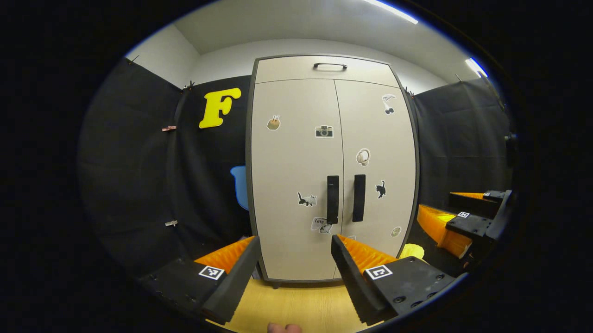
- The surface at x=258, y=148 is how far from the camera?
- 16.0 inches.
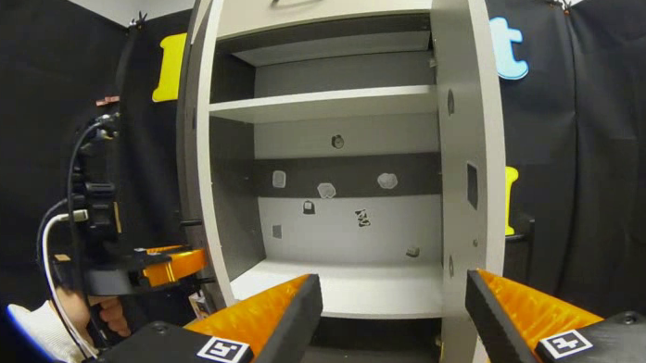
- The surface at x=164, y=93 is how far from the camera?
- 39.0 inches.
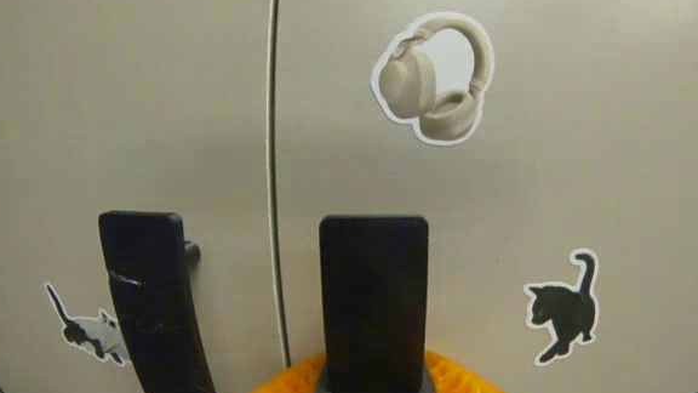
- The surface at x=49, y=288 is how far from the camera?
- 6.0 inches.
